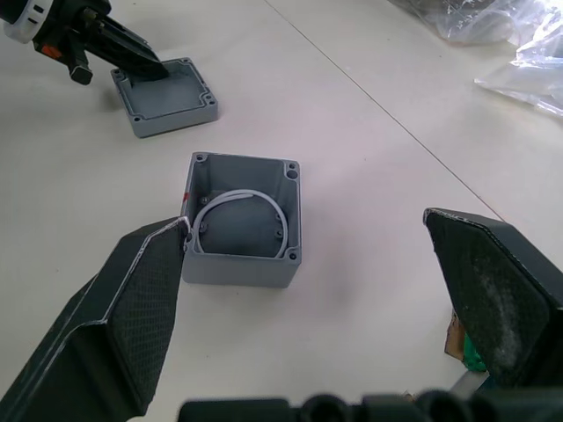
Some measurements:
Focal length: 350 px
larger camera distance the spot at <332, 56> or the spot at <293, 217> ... spot at <332, 56>
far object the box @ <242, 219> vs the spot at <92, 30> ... spot at <92, 30>
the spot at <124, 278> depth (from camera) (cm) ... 6.6
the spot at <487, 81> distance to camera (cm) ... 36.4
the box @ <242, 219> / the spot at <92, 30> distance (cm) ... 19.3
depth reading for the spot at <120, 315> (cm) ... 6.2
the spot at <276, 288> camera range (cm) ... 22.1
